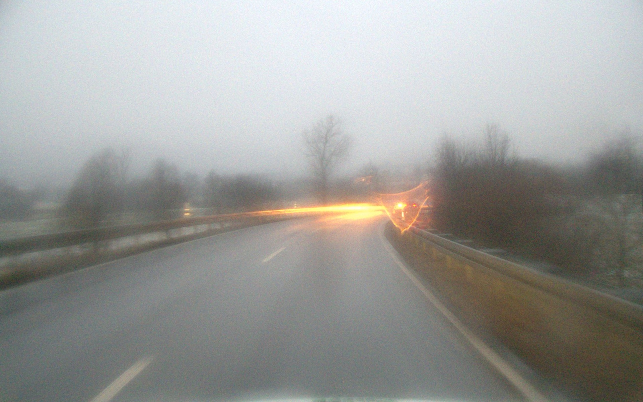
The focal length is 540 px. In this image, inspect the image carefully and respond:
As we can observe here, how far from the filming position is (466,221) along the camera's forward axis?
26.7 m

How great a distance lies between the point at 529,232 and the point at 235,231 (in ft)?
41.2

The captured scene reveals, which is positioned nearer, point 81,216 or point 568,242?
point 568,242

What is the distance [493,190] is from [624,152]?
5.96 meters

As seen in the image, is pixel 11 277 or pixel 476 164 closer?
pixel 11 277

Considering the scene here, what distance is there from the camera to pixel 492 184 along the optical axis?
24749mm

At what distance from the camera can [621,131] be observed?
21625 mm

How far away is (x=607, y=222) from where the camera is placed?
872 inches

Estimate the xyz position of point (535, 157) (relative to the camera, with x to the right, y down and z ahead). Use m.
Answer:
(9.00, -1.63, 23.34)

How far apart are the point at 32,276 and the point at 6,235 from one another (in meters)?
1.24

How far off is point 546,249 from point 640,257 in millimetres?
3469

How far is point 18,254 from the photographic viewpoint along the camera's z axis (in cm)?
974

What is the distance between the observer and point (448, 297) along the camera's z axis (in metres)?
8.79

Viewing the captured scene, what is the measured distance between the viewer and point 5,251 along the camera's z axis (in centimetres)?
931

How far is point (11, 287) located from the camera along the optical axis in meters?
8.81

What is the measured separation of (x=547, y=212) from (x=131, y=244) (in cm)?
1510

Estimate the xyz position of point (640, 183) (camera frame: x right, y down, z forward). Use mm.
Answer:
(12310, -552, 21240)

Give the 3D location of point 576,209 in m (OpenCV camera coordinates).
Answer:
(9.45, 0.42, 20.44)

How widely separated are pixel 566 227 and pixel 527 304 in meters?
14.6

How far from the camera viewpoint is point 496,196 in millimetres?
26256

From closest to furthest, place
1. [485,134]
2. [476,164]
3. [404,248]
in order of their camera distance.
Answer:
[404,248] < [476,164] < [485,134]

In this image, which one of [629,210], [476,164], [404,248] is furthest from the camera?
[476,164]
